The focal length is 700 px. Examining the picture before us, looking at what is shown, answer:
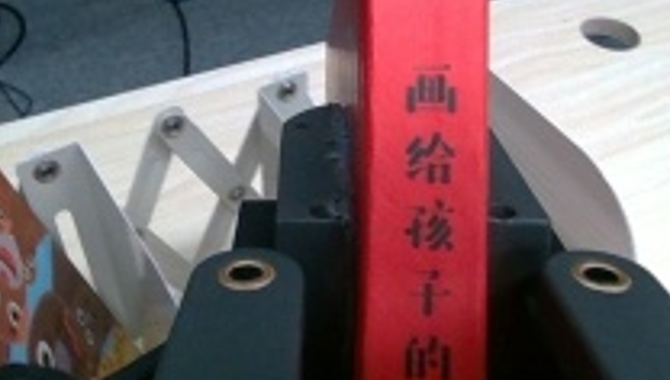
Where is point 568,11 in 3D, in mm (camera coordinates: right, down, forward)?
(207, -159, 612)

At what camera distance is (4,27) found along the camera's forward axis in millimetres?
1651

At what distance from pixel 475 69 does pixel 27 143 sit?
462 mm

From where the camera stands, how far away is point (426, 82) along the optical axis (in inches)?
2.65

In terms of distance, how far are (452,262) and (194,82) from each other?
0.479 meters

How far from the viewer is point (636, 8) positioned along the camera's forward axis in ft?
2.039

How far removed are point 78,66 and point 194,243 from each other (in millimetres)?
1280

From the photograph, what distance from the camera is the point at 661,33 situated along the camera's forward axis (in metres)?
0.594

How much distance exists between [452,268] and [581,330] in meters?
0.013

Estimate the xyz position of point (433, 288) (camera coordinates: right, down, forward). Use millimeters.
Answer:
(9, 9, 69)

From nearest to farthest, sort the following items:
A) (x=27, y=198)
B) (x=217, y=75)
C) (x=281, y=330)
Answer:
(x=281, y=330) → (x=27, y=198) → (x=217, y=75)

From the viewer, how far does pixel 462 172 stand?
2.69 inches

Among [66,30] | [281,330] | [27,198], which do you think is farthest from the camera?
[66,30]

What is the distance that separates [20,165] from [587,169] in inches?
7.81

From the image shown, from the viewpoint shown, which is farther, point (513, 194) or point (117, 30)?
point (117, 30)

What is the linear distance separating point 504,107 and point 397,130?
210mm

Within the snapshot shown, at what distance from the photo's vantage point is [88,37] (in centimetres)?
163.8

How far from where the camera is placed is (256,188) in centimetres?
32.5

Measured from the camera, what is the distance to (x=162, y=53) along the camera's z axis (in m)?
1.602

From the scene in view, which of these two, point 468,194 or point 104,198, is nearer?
point 468,194

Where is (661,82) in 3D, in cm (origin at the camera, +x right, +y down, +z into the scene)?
(25.6, -8.5, 54.7)

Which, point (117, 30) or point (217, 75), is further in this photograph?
point (117, 30)

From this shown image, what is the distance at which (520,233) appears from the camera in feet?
0.260
